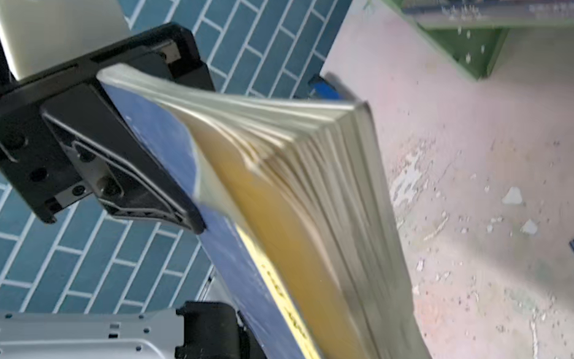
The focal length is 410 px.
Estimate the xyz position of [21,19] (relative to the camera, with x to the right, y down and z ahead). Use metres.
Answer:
(-0.092, -0.055, 0.175)

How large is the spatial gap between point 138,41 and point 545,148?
351 mm

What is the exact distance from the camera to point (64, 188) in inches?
8.32

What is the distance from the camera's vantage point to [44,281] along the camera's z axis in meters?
0.756

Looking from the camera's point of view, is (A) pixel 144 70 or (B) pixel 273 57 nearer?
(A) pixel 144 70

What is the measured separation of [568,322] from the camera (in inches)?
11.81

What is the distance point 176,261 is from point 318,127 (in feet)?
2.589

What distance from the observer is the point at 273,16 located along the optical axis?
0.786 metres

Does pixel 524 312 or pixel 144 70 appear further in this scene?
pixel 524 312

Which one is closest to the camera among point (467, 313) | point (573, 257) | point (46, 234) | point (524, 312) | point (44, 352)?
point (573, 257)

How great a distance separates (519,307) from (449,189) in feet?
0.464

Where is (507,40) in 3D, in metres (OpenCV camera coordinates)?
(0.256, -0.151, 0.433)

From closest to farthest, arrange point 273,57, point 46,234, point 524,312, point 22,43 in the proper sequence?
1. point 22,43
2. point 524,312
3. point 46,234
4. point 273,57

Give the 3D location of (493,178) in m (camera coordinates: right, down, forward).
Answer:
(0.215, 0.000, 0.396)

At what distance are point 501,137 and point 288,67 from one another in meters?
0.500

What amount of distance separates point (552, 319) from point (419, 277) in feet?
0.487

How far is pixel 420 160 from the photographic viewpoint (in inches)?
19.33

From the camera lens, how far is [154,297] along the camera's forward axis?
832 mm

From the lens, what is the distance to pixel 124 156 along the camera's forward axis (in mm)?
170

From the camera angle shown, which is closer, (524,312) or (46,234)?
(524,312)

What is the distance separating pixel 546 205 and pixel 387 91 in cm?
30.1

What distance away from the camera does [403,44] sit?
59.7 cm

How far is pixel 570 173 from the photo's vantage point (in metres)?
0.330
